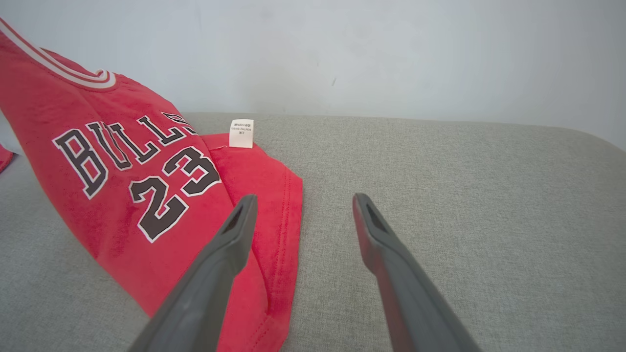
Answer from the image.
- What's the depth to the white label at (242, 133)?
- 251 millimetres
- From this vantage point, how far off is the spot at (551, 45)?
- 352 millimetres
- Compute the depth of the spot at (461, 290) in camera coordinates.
- 167 millimetres
- How do the spot at (329, 113) and the spot at (524, 251) compare, which is closer to the camera?
- the spot at (524, 251)
- Find the depth of the spot at (418, 63).
- 415 millimetres
- Can you measure the spot at (524, 251) to the white label at (242, 133)?
- 277 millimetres
